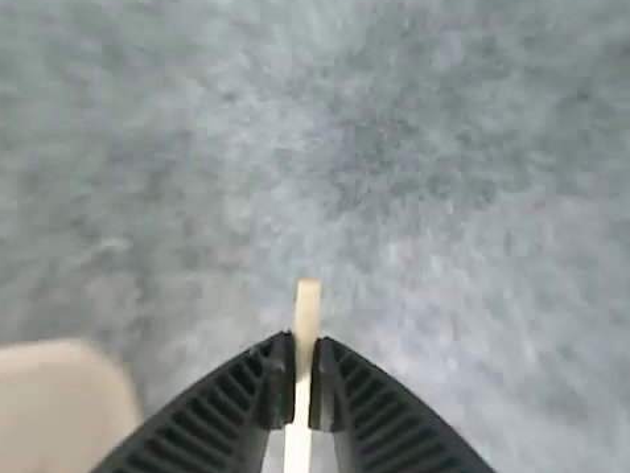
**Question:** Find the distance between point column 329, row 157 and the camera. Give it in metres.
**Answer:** ~0.168 metres

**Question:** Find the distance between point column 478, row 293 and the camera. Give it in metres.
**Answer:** ~0.165 metres

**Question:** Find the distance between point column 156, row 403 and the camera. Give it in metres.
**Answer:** ~0.189 metres

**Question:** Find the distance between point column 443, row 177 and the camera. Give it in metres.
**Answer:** ~0.163 metres

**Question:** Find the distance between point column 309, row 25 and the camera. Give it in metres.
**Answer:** ~0.164 metres

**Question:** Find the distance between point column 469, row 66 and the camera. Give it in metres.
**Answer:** ~0.157 metres

